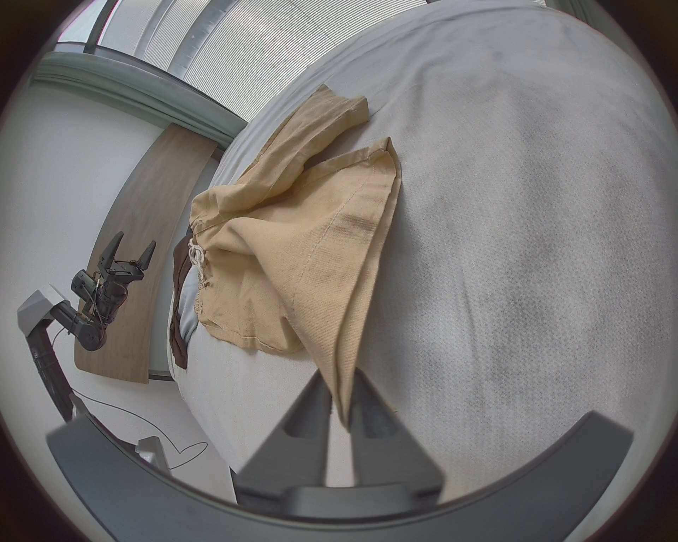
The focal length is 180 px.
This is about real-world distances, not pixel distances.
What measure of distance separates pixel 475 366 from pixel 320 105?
1.103 feet

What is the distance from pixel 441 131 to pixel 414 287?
11.9cm

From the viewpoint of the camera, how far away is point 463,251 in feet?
0.280

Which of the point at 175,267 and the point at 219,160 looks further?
the point at 219,160

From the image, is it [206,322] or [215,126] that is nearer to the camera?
[206,322]

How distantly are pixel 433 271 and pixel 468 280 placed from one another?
2.0 cm

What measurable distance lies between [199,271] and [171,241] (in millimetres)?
724

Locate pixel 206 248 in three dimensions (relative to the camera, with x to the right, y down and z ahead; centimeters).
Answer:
(-22.8, -3.9, 27.4)

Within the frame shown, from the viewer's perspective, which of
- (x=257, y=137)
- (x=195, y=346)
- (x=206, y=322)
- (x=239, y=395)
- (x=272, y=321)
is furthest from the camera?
(x=257, y=137)

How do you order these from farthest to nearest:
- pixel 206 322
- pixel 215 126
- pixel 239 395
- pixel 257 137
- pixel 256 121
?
1. pixel 215 126
2. pixel 256 121
3. pixel 257 137
4. pixel 206 322
5. pixel 239 395

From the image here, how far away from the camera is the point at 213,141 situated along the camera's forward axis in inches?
38.18

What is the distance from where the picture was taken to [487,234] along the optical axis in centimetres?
7.8

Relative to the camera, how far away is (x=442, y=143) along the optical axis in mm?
104

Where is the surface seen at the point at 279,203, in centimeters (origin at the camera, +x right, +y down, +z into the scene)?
(-7.1, -8.1, 20.5)

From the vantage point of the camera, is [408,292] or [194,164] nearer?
[408,292]

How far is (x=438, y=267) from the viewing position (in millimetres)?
93

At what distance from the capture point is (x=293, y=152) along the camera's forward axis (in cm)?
16.9

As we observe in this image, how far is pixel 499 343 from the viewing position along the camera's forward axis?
0.064 m

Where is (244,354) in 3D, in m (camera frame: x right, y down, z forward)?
(-0.113, 0.099, 0.194)

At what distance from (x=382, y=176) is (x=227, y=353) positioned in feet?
0.943

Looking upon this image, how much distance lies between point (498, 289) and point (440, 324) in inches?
1.33

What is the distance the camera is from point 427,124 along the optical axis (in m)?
0.114

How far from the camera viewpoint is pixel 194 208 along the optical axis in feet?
1.130
